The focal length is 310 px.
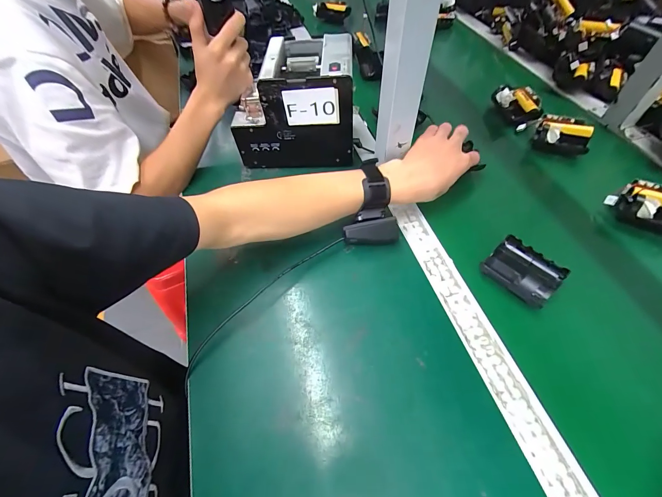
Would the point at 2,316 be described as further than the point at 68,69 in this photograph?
No

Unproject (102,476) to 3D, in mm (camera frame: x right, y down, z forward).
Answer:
(-151, 150, 202)

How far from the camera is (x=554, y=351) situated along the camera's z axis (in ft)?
1.411

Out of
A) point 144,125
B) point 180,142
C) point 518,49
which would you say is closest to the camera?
point 180,142

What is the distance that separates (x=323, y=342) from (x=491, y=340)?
0.615 ft

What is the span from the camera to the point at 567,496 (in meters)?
0.263

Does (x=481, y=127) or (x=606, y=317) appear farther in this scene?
(x=481, y=127)

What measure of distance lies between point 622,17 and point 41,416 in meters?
1.044

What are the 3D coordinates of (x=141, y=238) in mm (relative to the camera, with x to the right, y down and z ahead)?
(-162, -9, 262)

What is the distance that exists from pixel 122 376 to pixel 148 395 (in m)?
0.035

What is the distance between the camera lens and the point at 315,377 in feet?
1.072

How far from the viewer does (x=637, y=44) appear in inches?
22.96

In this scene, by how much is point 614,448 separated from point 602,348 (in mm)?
114

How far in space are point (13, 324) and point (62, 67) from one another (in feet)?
1.112

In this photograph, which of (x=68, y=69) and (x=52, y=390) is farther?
(x=68, y=69)

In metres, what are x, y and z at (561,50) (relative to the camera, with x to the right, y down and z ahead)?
(0.478, -0.411, 0.636)

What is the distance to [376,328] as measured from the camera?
358 mm

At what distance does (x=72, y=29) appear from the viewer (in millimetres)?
428

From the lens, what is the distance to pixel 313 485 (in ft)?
0.936

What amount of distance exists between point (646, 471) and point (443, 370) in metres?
0.259

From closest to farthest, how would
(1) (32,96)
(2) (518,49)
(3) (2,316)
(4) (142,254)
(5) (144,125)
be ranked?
(3) (2,316), (4) (142,254), (1) (32,96), (5) (144,125), (2) (518,49)

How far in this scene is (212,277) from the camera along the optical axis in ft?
1.284

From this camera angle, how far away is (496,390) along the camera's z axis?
31.2 cm
